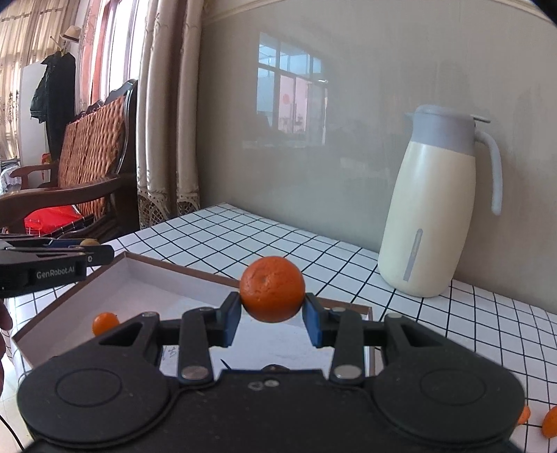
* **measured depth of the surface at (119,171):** 716 mm
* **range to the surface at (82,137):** 1054 mm
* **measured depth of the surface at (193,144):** 641 mm
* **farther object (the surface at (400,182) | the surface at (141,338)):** the surface at (400,182)
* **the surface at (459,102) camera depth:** 305 mm
